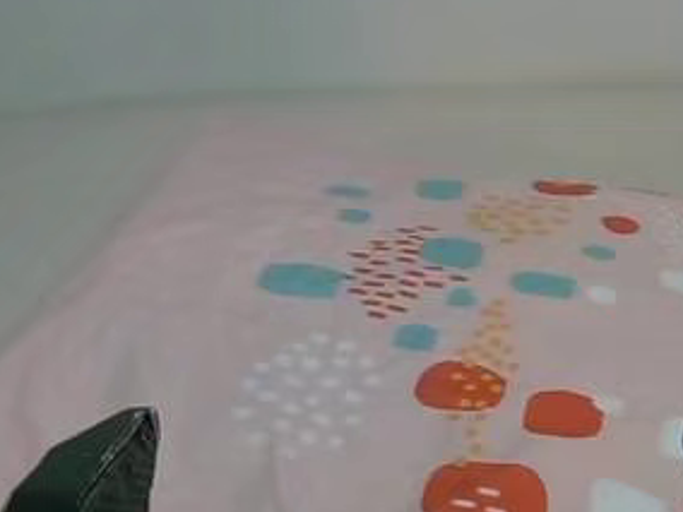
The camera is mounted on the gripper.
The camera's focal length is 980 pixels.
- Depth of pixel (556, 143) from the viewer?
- 34.6 inches.
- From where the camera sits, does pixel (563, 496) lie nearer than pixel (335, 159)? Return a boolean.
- True
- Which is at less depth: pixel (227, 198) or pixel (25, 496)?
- The closer one is pixel (25, 496).
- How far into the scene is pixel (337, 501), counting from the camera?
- Somewhere near 14.5 inches.
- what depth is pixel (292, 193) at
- I'd say 20.5 inches.
